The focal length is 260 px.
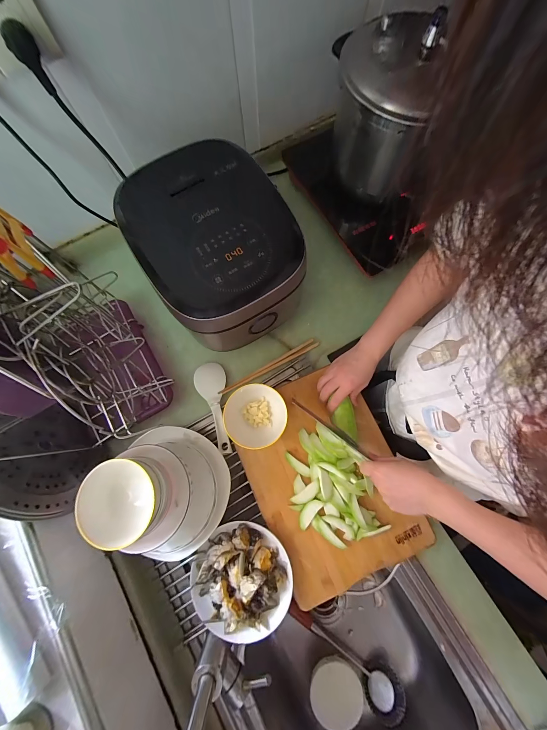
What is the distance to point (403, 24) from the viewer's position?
1.626 ft

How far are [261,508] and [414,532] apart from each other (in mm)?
282

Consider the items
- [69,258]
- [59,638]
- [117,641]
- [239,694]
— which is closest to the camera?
[59,638]

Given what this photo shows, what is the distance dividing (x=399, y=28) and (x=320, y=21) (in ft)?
0.503

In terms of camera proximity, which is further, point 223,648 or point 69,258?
point 69,258

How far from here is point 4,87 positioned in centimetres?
36.9

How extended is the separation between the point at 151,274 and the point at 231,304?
12.4cm

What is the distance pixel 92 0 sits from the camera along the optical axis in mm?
421

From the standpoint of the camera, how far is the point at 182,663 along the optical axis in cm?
43.0

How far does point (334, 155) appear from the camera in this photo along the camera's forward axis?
588 millimetres

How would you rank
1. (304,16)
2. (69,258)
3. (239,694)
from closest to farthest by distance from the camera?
(239,694), (304,16), (69,258)

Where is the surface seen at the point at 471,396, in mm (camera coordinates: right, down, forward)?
(217, 35, 283)

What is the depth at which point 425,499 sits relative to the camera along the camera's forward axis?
1.179 ft

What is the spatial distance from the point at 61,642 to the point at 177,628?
0.200 m

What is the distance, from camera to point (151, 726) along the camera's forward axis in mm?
427

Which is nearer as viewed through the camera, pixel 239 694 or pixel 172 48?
pixel 239 694

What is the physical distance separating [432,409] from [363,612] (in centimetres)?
63.8

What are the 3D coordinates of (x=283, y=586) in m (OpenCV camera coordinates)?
(0.017, 0.380, 0.442)

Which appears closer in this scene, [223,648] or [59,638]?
[59,638]

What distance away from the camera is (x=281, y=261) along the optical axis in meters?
0.397

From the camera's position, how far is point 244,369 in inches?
23.02

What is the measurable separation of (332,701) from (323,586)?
0.359 meters

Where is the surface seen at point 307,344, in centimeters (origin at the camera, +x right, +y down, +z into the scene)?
(7.6, -4.7, 57.7)
